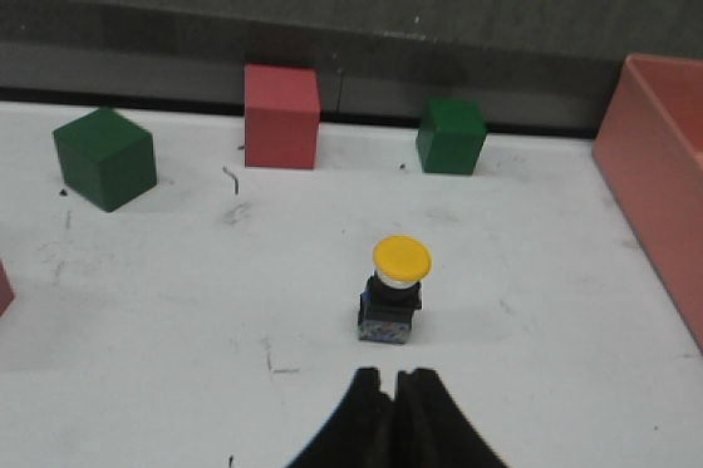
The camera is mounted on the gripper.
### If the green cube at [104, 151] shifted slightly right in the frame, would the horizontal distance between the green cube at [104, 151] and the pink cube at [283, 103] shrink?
yes

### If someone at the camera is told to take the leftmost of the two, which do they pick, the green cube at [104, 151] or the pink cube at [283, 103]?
the green cube

